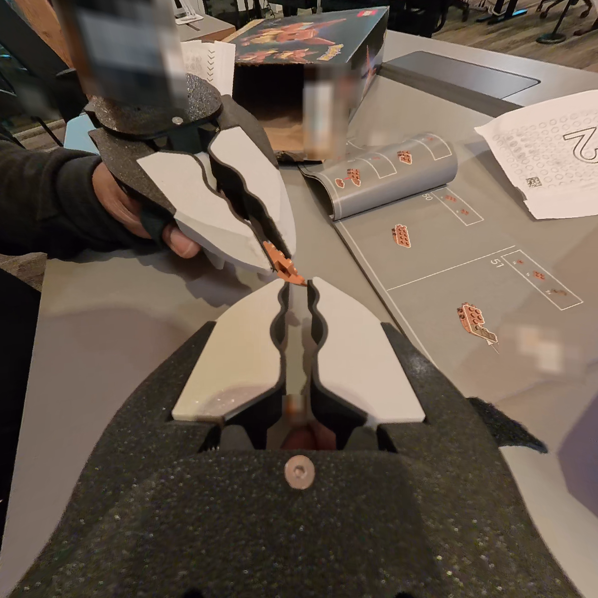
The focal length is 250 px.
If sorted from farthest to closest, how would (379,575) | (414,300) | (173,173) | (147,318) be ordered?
(147,318), (414,300), (173,173), (379,575)

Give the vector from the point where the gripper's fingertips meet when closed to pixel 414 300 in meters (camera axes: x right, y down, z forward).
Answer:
(0.088, 0.011, 0.047)

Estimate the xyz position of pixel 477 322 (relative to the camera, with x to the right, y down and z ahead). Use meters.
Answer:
(0.124, 0.016, 0.175)

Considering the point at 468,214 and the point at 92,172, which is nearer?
the point at 92,172

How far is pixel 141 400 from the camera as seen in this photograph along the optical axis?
2.61 inches

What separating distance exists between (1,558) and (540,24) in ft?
17.099

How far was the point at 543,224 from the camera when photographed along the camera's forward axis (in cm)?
21.9

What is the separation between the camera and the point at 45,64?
143.5cm

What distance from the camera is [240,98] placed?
46.5 centimetres

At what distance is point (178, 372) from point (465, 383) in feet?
0.533

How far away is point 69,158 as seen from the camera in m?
0.209

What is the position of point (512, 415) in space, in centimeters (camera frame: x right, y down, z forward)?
(12.3, 6.7, 14.5)

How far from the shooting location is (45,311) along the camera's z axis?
237 mm

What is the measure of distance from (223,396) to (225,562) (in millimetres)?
34

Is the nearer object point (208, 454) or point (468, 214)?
point (208, 454)

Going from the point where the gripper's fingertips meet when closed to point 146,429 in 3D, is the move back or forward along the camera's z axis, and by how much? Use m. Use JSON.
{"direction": "back", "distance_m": 0.084}

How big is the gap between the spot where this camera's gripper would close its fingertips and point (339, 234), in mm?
119

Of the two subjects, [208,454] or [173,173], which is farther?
[173,173]

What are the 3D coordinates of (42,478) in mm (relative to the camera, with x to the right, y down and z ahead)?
(-160, 112, 157)

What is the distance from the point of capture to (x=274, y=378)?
73 mm

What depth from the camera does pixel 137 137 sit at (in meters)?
0.139

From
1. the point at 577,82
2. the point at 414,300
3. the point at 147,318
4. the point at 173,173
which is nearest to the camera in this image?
the point at 173,173

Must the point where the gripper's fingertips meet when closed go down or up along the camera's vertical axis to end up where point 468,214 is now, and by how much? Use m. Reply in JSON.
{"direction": "up", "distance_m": 0.068}

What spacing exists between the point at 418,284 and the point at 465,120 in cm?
28.8

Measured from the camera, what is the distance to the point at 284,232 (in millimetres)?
136

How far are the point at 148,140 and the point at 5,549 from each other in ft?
0.793

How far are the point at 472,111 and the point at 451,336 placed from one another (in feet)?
1.164
